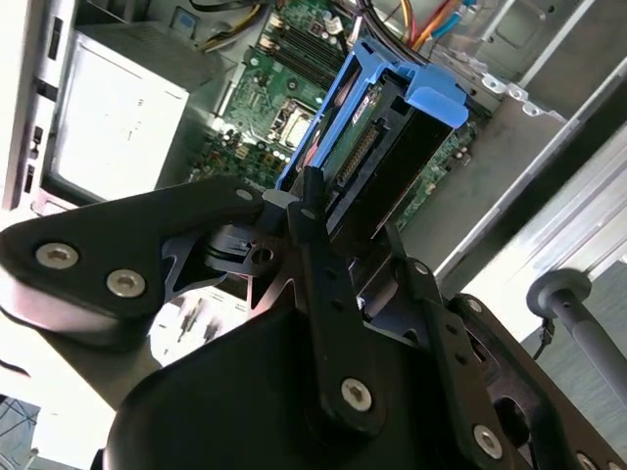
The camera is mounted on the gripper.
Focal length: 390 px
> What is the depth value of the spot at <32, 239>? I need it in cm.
6.8
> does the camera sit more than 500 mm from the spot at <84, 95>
No
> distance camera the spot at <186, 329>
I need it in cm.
56.9
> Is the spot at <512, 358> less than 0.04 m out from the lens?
No
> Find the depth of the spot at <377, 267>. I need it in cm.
13.6
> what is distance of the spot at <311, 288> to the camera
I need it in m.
0.085
